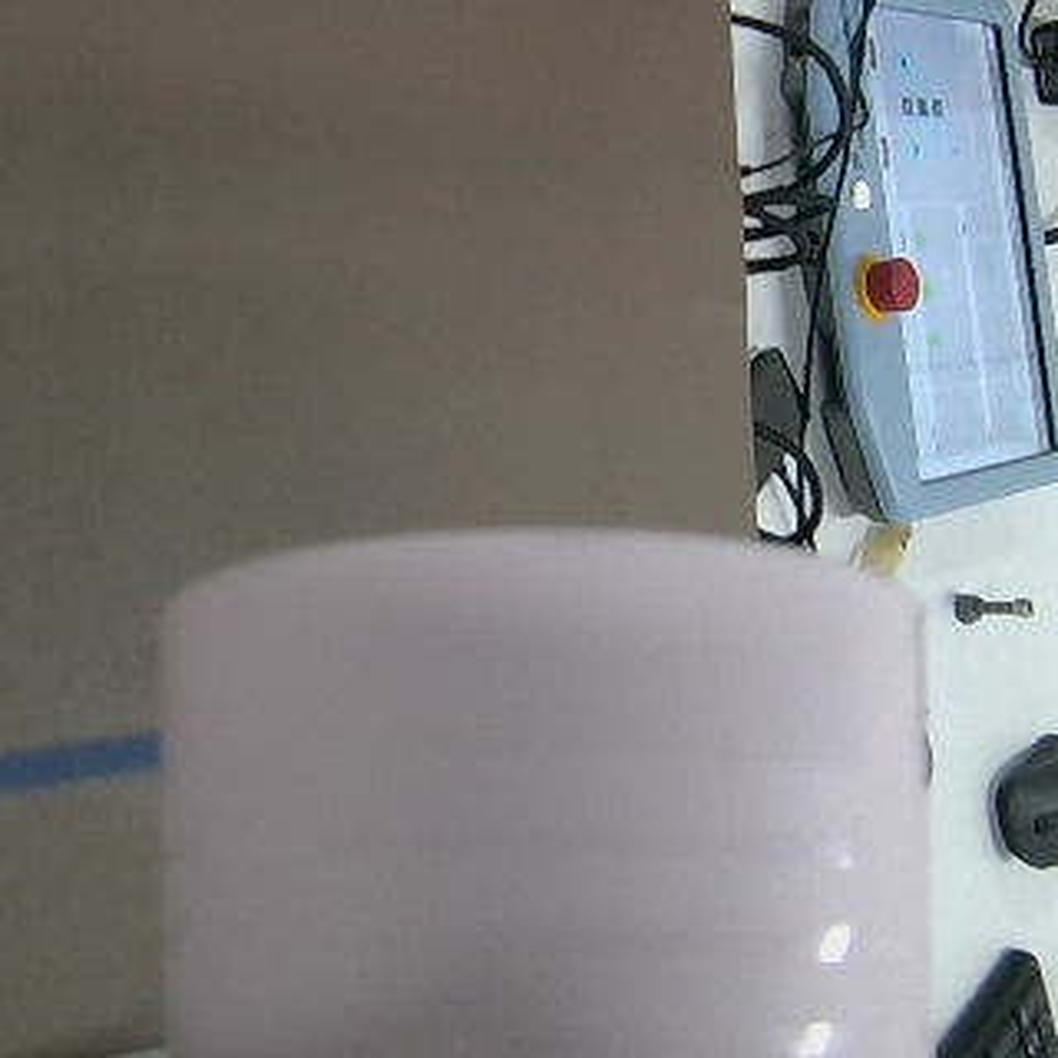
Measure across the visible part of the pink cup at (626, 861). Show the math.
True span ≈ 6.4 cm
Endpoints: (166, 861), (927, 861)
Span in pixels = 927 − 166 = 761 px
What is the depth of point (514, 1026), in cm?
10.8
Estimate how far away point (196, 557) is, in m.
0.422
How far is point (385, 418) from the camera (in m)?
0.468
